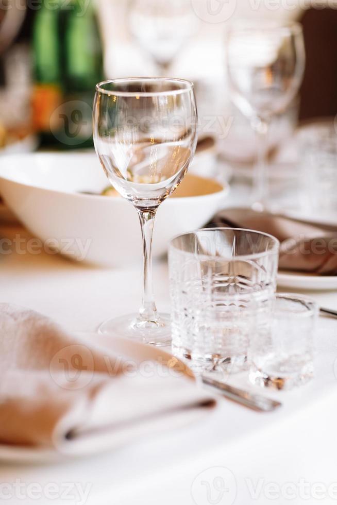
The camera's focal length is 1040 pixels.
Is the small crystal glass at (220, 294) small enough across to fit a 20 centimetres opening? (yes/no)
Yes.

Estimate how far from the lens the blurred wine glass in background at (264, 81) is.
110.3 centimetres.

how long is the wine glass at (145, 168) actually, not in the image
18.8 centimetres.

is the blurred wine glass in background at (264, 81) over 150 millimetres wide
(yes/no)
No.

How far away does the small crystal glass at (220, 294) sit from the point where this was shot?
71.8 centimetres.

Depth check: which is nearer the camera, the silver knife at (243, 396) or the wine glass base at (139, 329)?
The silver knife.

